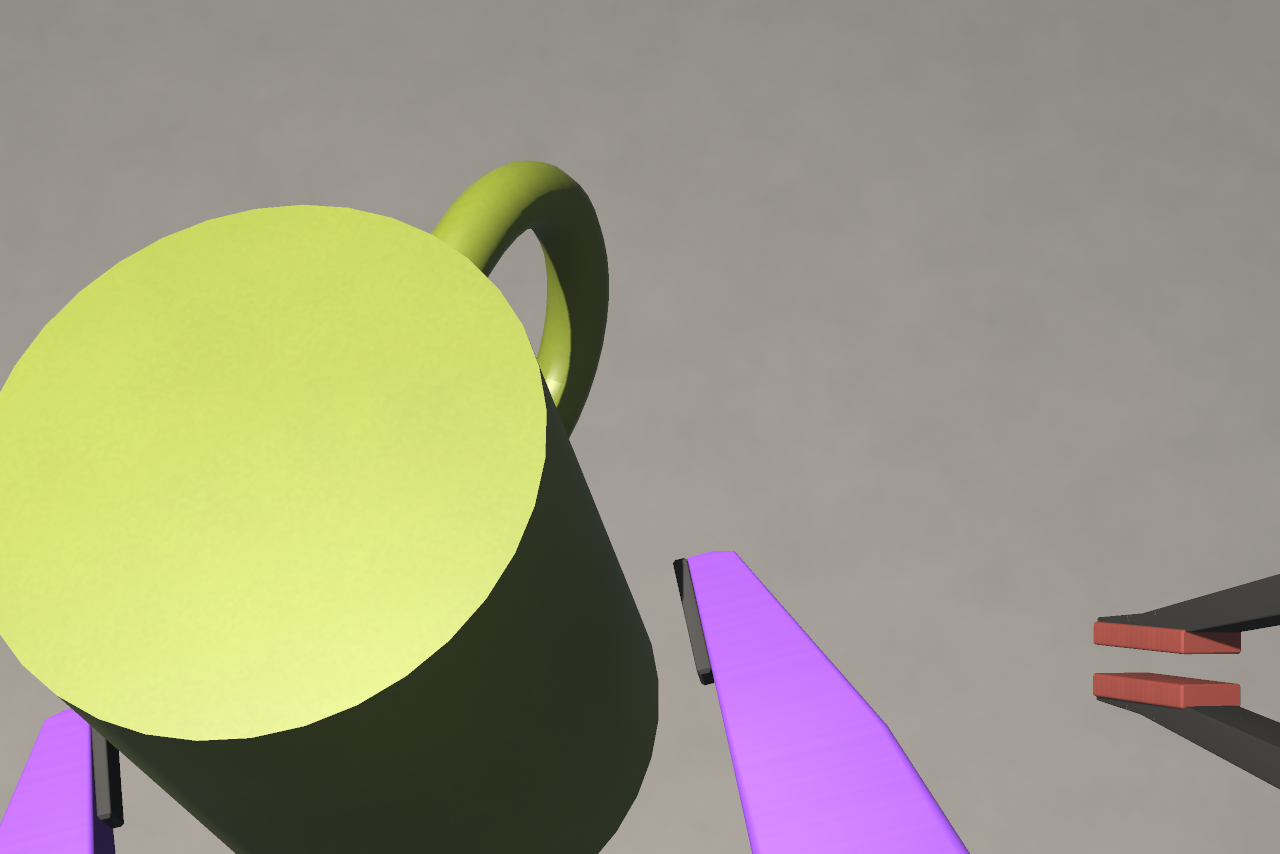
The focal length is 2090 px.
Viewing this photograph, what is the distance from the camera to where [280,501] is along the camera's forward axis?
25.3cm

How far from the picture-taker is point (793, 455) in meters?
1.531

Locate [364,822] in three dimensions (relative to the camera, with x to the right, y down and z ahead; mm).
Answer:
(-36, 51, 269)

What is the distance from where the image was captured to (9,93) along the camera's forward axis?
5.525 ft

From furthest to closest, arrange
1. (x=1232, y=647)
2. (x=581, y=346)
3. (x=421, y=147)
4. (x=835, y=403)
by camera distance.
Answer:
(x=421, y=147) → (x=835, y=403) → (x=1232, y=647) → (x=581, y=346)

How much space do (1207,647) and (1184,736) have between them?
23 millimetres

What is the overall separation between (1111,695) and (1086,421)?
101.8 cm

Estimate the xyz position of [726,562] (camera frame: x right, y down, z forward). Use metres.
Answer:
(0.012, 0.019, 0.287)

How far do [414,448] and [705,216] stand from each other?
138.5 cm

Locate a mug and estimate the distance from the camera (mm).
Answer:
(335, 530), 250 mm

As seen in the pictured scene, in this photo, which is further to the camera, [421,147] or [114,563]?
[421,147]

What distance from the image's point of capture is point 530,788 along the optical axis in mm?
285

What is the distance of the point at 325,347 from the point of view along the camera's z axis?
26.3 centimetres

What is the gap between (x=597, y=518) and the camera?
0.948ft

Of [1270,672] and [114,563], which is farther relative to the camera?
[1270,672]

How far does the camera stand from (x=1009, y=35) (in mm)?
1705

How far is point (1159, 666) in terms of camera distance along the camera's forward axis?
4.770ft

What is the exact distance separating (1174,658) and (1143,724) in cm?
5.5
